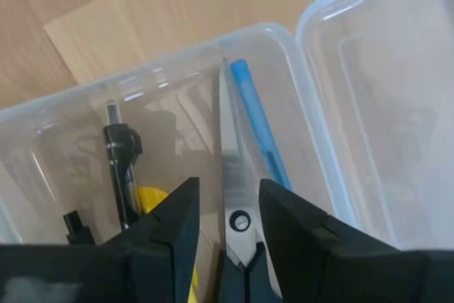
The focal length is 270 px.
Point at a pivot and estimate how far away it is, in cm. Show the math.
Position in the image: (239, 220)
Opposite edges: (232, 228), (246, 214)
Size in pixels = sqrt((246 - 232)^2 + (228 - 214)^2) = 20 px
Actual size ≈ 1.0 cm
Depth = focal length * actual size / size in pixels = 270 * 1.0 / 20 = 13.5 cm
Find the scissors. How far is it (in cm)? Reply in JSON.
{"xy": [232, 178], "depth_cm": 14.0}
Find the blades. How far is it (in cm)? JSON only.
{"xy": [226, 126], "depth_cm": 13.9}
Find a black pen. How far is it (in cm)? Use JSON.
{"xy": [119, 169], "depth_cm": 12.3}
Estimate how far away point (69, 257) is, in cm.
3.4
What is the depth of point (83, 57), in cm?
12.4
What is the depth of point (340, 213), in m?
0.16
